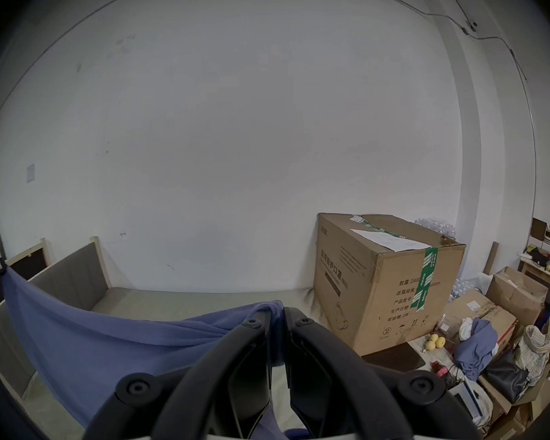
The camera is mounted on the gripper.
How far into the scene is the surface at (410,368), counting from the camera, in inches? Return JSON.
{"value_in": 19.5}

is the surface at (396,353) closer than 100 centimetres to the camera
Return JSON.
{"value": true}

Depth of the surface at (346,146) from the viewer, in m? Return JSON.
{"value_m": 1.007}

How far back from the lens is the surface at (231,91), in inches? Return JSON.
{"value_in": 35.1}

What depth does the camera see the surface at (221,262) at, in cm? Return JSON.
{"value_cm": 111.0}

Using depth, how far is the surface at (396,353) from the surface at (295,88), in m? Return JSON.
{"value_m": 1.434}

